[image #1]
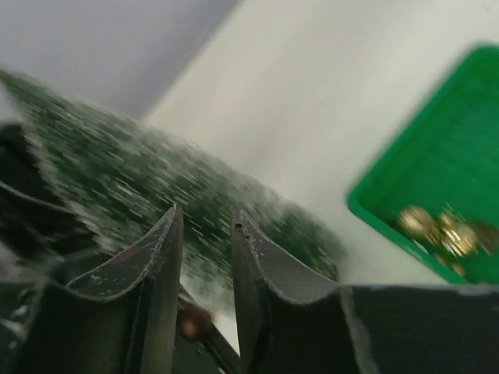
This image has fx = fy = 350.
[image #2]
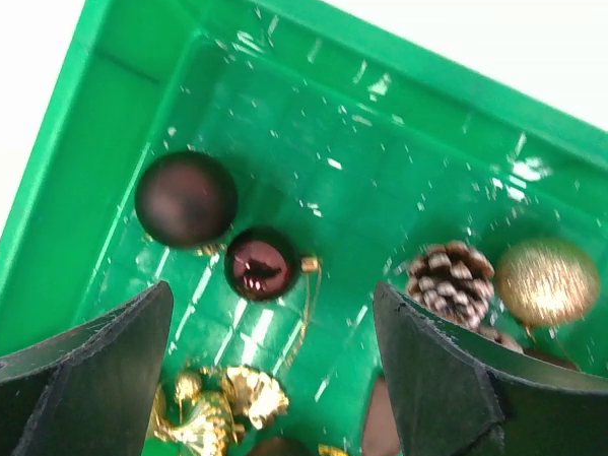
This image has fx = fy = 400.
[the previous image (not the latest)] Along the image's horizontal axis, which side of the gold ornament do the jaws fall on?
left

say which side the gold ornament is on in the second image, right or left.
left

